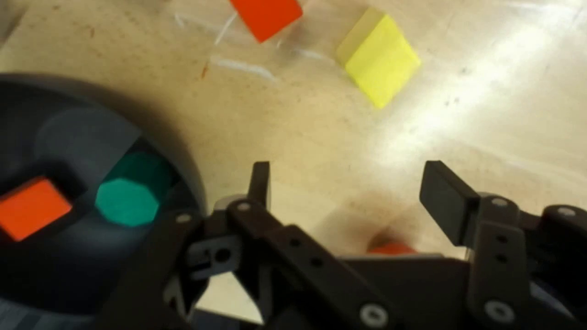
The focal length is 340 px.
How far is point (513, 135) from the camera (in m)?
0.241
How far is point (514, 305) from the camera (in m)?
0.069
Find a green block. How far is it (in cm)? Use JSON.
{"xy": [130, 199], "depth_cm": 21.1}
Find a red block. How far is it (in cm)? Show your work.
Pixel: (34, 208)
Endpoints: (18, 188), (42, 228)
Size in pixels = sqrt((42 - 18)**2 + (228 - 188)**2) = 47 px
True size ~ 3.1 cm
Depth = focal length * true size / size in pixels = 340 * 3.1 / 47 = 22.4 cm
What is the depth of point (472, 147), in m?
0.245
